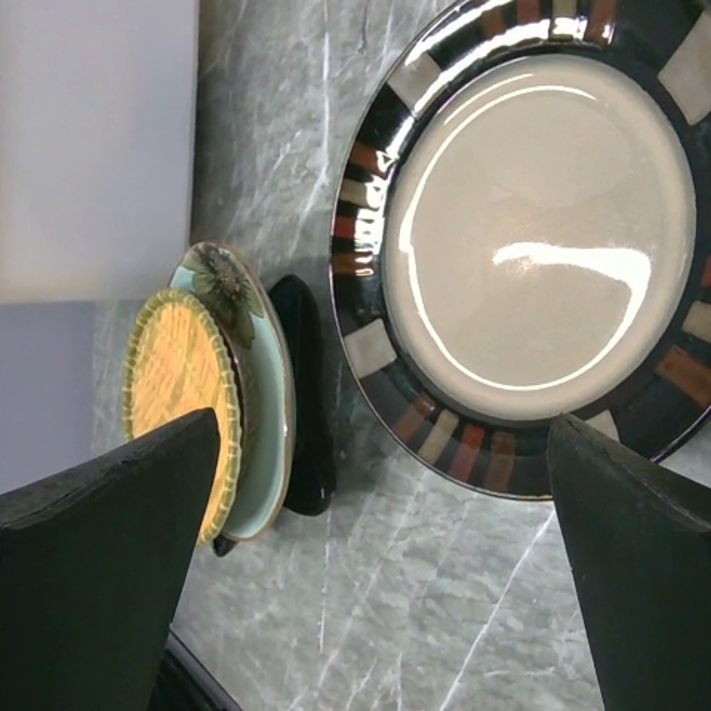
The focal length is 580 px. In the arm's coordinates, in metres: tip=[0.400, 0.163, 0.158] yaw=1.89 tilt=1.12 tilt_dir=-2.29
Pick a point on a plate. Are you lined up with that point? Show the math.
Plate: at (563, 221)
Where the gripper would land, going straight down: (605, 401)
Error right in the picture ≈ -0.020 m
Error up in the picture ≈ 0.076 m
Picture right, in the arm's axes = (cos(yaw), sin(yaw)) = (cos(1.89), sin(1.89)) = (-0.314, 0.949)
Picture up, in the arm's axes = (-sin(yaw), cos(yaw)) = (-0.949, -0.314)
Move = error right × picture right + error up × picture up = -0.020 × (-0.314, 0.949) + 0.076 × (-0.949, -0.314) = (-0.066, -0.043) m
Goal = tip + move = (0.400, 0.163) + (-0.066, -0.043) = (0.334, 0.120) m
Length of the move = √((-0.066)² + (-0.043)²) = 0.079 m
Lined up (within 0.02 m)? 0.079 ≥ 0.02, so no
